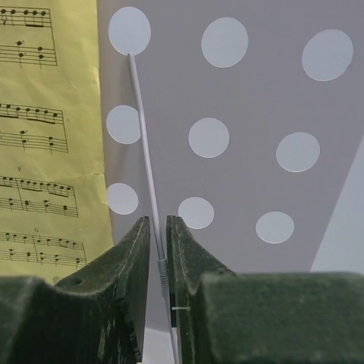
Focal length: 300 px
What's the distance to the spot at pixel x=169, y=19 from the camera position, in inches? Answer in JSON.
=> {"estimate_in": 5.0}
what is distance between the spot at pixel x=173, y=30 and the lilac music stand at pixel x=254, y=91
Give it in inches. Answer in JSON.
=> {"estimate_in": 1.7}
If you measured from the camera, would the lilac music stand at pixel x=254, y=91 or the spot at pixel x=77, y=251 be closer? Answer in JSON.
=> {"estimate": "lilac music stand at pixel x=254, y=91"}
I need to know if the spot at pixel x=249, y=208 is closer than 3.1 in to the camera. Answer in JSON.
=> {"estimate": false}
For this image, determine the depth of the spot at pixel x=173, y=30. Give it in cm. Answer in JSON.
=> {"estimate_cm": 13.0}
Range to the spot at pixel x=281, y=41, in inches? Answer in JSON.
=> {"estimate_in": 5.0}
